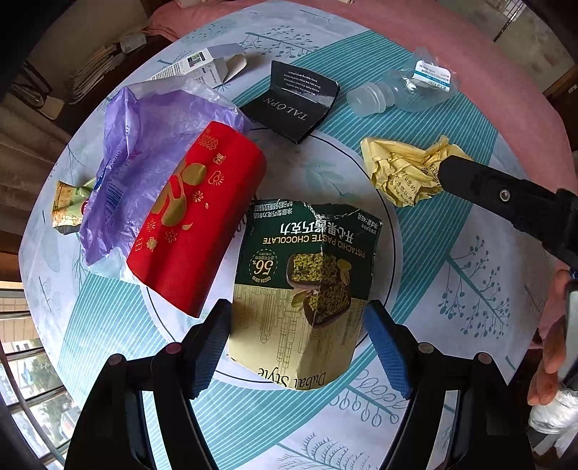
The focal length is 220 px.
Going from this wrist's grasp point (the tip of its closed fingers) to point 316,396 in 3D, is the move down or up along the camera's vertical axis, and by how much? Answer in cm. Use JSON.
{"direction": "down", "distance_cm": 7.4}

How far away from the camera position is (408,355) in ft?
0.235

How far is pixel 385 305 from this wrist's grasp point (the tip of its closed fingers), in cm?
6.4

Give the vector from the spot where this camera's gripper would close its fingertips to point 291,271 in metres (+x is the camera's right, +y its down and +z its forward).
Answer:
(-0.003, -0.024, -0.028)

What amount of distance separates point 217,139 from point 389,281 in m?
0.142

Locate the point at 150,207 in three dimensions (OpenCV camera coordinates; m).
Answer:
(-0.094, -0.026, 0.116)

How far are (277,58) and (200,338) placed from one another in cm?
25.7

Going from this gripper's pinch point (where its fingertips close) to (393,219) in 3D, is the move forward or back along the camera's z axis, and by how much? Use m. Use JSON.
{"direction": "forward", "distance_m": 0.022}

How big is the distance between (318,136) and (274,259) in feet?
0.360

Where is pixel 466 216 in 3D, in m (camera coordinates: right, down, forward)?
(0.152, -0.028, 0.156)

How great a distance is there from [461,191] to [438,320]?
0.110m

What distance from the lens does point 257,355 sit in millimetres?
97

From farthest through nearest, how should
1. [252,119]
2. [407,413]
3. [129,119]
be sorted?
[252,119]
[129,119]
[407,413]

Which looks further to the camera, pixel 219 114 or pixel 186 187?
pixel 219 114

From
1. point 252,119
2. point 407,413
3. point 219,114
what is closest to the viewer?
point 407,413

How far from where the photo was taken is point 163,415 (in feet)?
0.134

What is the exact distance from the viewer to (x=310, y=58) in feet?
0.564

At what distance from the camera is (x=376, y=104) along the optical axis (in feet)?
0.472

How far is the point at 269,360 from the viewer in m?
0.094

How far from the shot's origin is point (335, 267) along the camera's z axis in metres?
0.102

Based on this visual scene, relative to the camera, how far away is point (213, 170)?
9.8 cm

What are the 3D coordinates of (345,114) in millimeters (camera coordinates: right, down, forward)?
(41, -115, 163)

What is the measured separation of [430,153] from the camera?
0.374 ft

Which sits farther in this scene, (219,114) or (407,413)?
(219,114)

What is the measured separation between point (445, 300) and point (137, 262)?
20.8cm

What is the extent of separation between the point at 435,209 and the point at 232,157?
6.14 inches

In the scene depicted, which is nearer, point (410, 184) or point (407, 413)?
point (407, 413)
